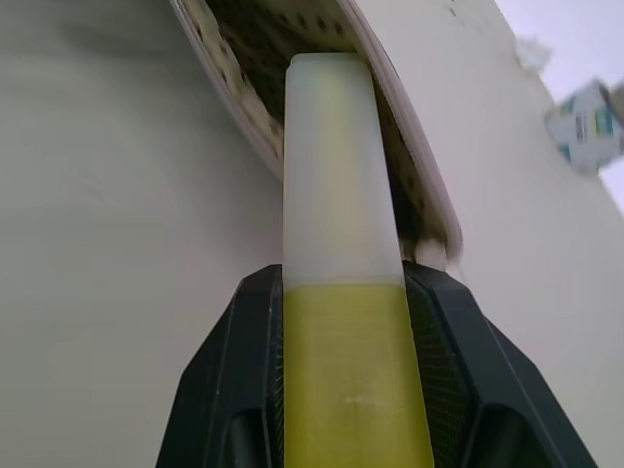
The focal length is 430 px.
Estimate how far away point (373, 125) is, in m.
0.103
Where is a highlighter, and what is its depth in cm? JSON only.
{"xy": [344, 363], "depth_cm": 7.4}
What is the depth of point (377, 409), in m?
0.071
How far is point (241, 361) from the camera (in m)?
0.064
